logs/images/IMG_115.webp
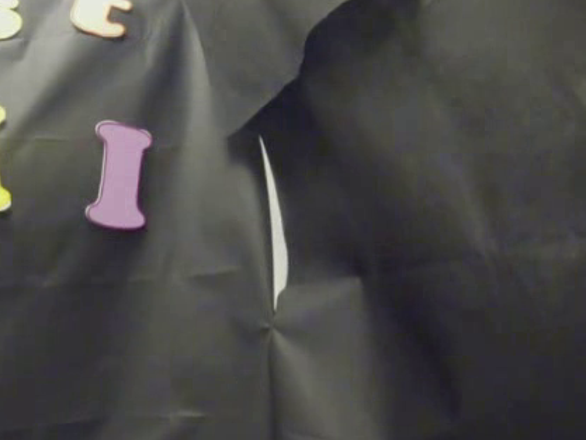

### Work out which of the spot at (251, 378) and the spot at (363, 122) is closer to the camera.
the spot at (363, 122)

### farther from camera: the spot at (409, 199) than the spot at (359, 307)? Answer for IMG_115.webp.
no

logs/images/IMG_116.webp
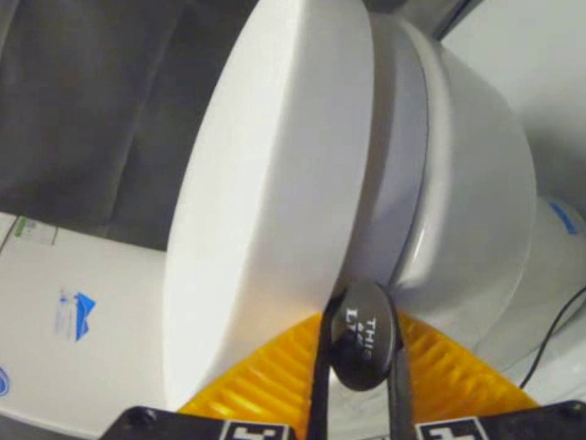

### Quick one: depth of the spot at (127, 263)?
56.9 centimeters

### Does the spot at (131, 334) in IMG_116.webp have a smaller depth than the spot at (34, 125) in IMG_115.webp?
yes

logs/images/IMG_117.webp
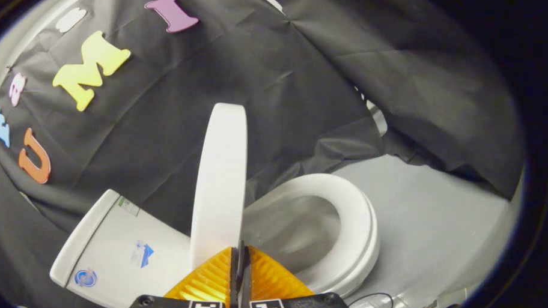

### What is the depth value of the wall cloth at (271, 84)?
87.6 centimeters

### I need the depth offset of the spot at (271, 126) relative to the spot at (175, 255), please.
56.5 centimeters

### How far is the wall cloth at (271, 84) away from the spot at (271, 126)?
24.2 centimeters

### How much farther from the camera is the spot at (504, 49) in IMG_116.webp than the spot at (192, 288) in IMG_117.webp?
46.5 centimeters

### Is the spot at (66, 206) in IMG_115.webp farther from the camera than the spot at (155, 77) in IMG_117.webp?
yes

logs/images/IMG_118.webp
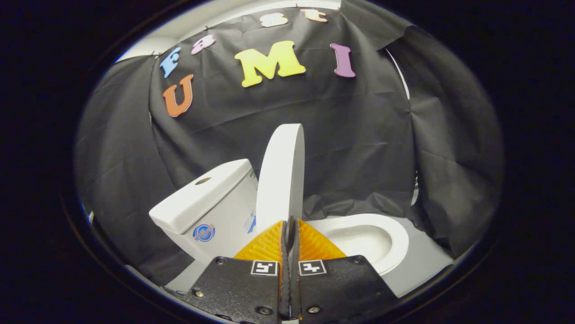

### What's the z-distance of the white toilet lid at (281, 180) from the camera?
15.7 centimeters

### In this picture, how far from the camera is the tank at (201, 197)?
22.4 centimeters

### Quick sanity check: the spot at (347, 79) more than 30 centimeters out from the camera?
yes

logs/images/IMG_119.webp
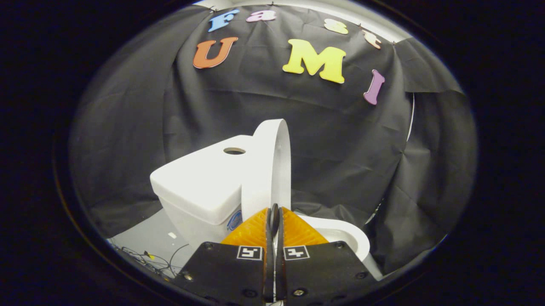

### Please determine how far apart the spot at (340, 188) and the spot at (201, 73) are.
146.7 centimeters

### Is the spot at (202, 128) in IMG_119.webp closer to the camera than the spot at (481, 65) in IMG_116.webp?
no

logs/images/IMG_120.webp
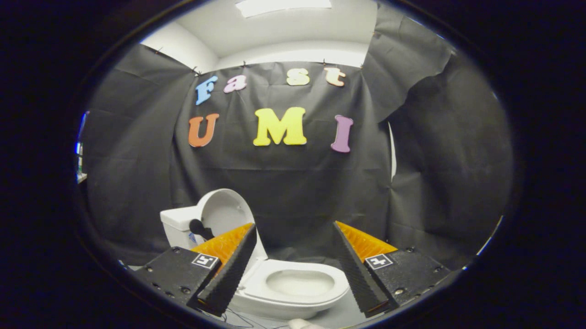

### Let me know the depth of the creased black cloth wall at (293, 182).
105.8 centimeters

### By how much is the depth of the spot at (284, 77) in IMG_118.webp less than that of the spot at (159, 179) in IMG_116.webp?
36.8 centimeters

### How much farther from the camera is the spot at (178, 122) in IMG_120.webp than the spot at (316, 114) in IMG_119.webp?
20.5 centimeters

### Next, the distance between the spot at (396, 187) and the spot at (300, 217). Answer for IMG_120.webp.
74.9 centimeters

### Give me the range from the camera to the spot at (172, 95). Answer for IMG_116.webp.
90.8 centimeters

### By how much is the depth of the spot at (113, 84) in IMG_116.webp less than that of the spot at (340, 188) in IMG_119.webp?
16.0 centimeters

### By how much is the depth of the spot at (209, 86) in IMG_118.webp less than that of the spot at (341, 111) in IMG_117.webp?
27.1 centimeters

